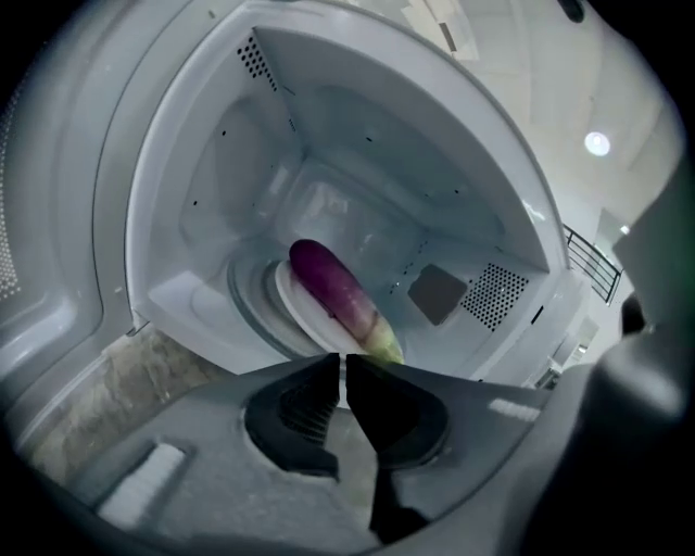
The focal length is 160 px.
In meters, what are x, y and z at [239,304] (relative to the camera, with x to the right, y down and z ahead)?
(-0.085, 0.022, 0.116)

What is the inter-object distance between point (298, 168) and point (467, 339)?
1.170 ft

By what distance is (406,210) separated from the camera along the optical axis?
0.285 meters

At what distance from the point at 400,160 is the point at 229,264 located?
223mm

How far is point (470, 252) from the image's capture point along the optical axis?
19.5 cm

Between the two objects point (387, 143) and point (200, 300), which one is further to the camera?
point (387, 143)

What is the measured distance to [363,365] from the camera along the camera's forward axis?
0.088 meters

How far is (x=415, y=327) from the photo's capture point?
0.735 ft

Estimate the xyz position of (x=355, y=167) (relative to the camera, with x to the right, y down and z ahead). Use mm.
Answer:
(15, -180, 239)

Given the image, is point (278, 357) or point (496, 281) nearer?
point (278, 357)

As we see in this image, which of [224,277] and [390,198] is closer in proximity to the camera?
[224,277]

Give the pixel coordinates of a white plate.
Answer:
(295, 308)

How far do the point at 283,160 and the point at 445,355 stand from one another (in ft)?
1.140

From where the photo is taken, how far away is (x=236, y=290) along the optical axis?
12.7 cm

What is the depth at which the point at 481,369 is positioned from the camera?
121mm

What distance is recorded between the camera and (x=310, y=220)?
29.6 cm

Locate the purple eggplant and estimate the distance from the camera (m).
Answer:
(332, 286), 0.149 m

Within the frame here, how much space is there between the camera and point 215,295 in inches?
4.32

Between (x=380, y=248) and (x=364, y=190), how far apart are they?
4.60 inches
